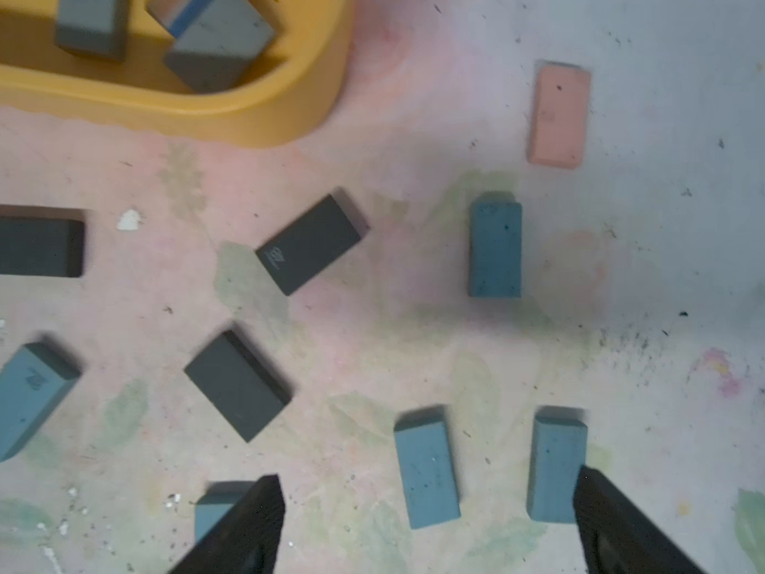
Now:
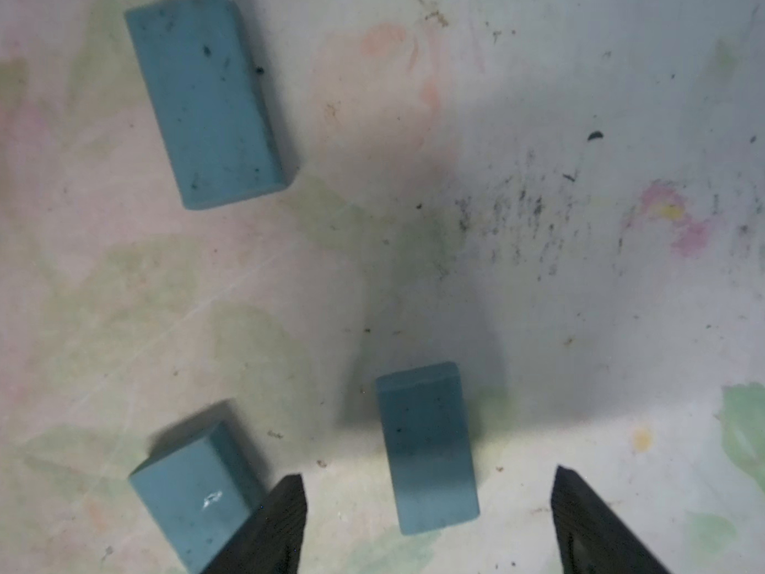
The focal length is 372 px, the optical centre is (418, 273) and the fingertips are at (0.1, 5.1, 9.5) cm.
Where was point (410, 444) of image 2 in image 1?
[551, 462]
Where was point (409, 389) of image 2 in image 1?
[558, 428]
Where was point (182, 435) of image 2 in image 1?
[421, 417]
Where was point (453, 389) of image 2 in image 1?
[583, 436]
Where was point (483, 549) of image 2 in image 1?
[569, 553]
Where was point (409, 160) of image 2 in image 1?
[580, 300]
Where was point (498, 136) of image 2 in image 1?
[630, 300]
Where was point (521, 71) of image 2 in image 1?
[649, 270]
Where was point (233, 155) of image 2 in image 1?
[503, 277]
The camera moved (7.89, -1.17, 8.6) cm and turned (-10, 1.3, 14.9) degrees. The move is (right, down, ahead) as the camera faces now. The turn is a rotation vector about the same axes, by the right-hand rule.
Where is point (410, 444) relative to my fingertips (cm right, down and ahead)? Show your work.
In image 1: (551, 462)
Lens distortion: small
Without the rotation = (551, 462) rotated by (10, -1.3, -14.9) degrees = (567, 350)
Parallax in x = 567 − 410 = 157 px
Pixels from centre = 567 − 418 = 149 px
Depth = (focal length × move right − pixels from centre × move ahead) ÷ parallax = (372 × 7.89 − 149 × 8.6) ÷ 157 = (2935.08 − 1281.4) ÷ 157 = 1653.68 ÷ 157 = 10.5 cm
Right of the camera ≈ -0.2 cm
Down from the camera ≈ 4.5 cm
From the fingertips = (right, down, depth) − fingertips = (-0.2, 4.5, 10.5) − (0.1, 5.1, 9.5) = (-0.3, -0.6, 1.0) cm
Would closing now pinch that exact spot? maybe
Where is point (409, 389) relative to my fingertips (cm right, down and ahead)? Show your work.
In image 1: (558, 428)
Lens distortion: small
Without the rotation = (558, 428) rotated by (10, -1.3, -14.9) degrees = (567, 319)
Parallax in x = 567 − 409 = 158 px
Pixels from centre = 567 − 418 = 149 px
Depth = (focal length × move right − pixels from centre × move ahead) ÷ parallax = (372 × 7.89 − 149 × 8.6) ÷ 158 = (2935.08 − 1281.4) ÷ 158 = 1653.68 ÷ 158 = 10.5 cm
Right of the camera ≈ -0.2 cm
Down from the camera ≈ 3.0 cm
From the fingertips = (right, down, depth) − fingertips = (-0.2, 3.0, 10.5) − (0.1, 5.1, 9.5) = (-0.3, -2.1, 1.0) cm
Would closing now pinch that exact spot? no
